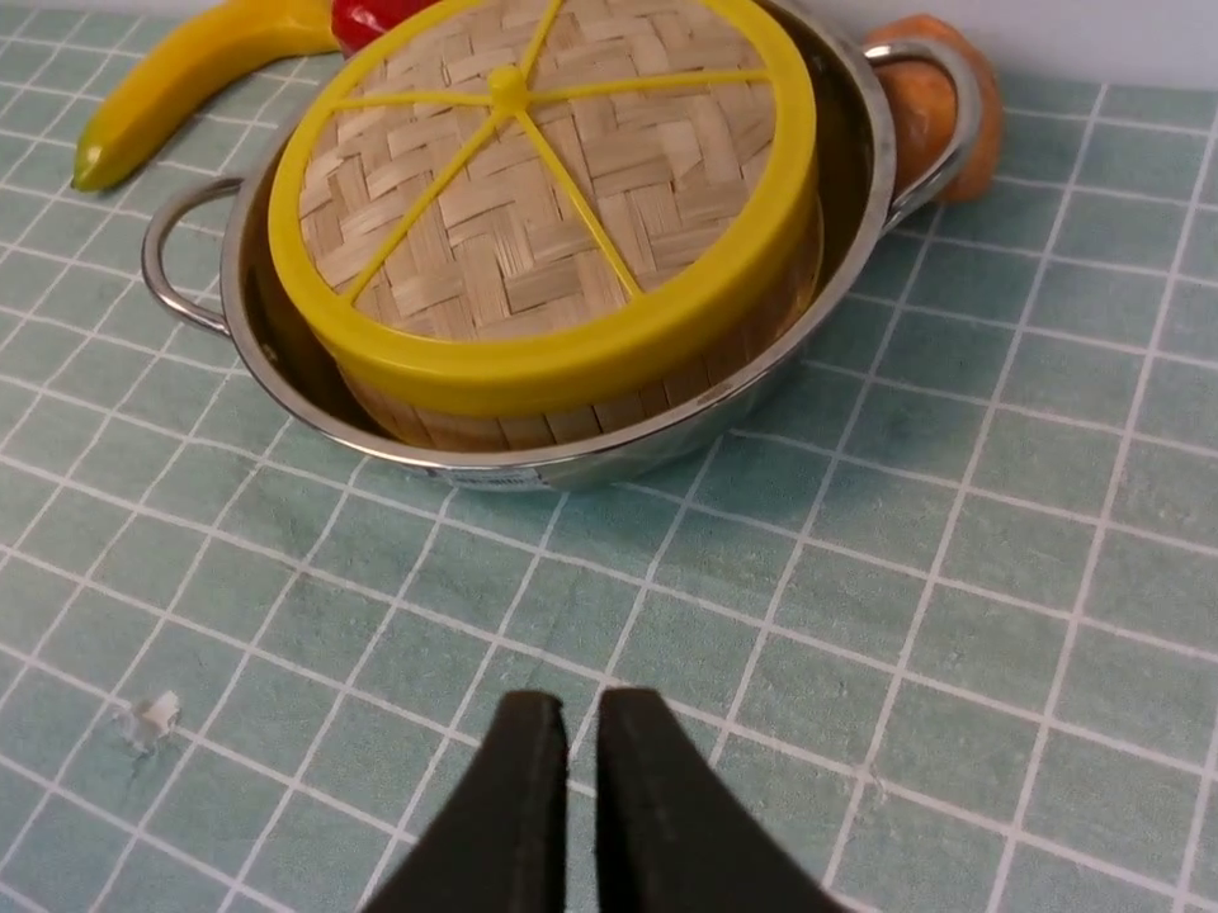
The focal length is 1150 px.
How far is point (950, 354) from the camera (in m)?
0.46
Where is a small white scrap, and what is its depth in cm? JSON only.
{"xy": [149, 718], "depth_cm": 45.9}
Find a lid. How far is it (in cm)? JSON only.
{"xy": [527, 245], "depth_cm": 41.6}
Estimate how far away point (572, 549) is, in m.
0.45
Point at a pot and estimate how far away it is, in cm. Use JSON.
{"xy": [255, 318], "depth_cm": 47.0}
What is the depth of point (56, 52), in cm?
74.6
